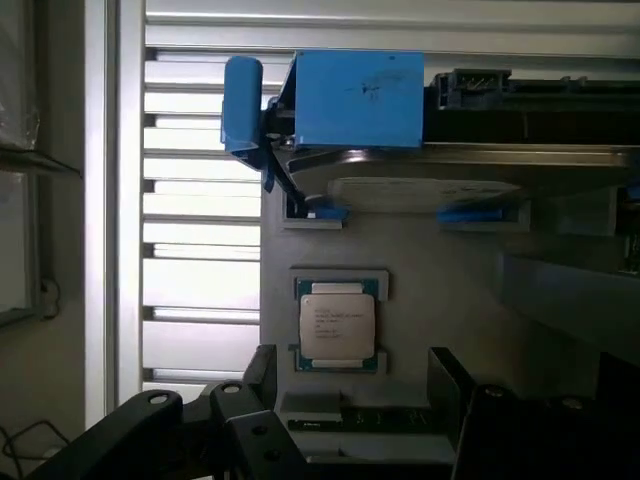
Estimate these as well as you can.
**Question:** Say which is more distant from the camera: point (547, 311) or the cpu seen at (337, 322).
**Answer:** The cpu seen at (337, 322).

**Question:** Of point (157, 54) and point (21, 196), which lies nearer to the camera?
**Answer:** Point (157, 54).

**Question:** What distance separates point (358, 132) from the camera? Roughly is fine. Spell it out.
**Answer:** Seventy-nine millimetres.

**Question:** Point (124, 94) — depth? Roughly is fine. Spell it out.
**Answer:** Two hundred forty-one millimetres.

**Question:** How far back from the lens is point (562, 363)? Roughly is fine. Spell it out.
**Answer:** Two hundred thirty-one millimetres.

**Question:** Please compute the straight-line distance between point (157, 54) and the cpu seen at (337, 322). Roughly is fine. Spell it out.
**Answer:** One hundred ninety-seven millimetres.

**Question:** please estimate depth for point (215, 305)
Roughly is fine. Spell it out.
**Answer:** Two hundred forty-six millimetres.

